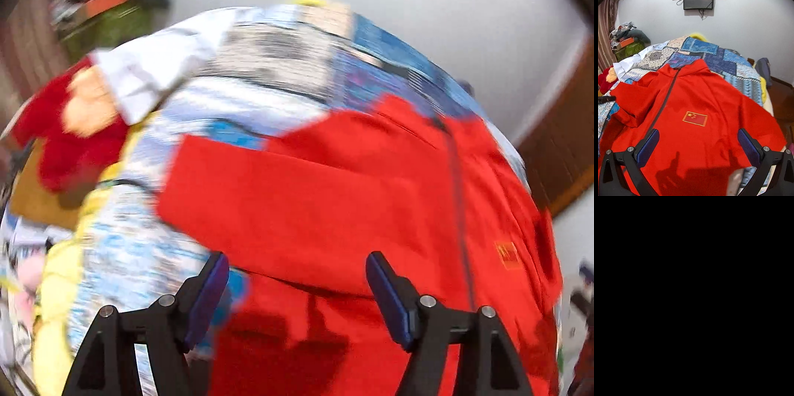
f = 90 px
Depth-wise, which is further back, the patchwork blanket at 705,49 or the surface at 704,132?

the patchwork blanket at 705,49

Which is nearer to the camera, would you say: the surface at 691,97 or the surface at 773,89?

the surface at 691,97

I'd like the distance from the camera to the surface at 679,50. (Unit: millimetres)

~601 mm

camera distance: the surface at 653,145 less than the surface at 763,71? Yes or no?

yes

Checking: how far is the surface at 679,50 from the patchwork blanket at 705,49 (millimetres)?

~183 mm

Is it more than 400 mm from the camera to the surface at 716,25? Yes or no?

yes

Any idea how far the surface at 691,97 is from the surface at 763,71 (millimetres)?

~1364 mm

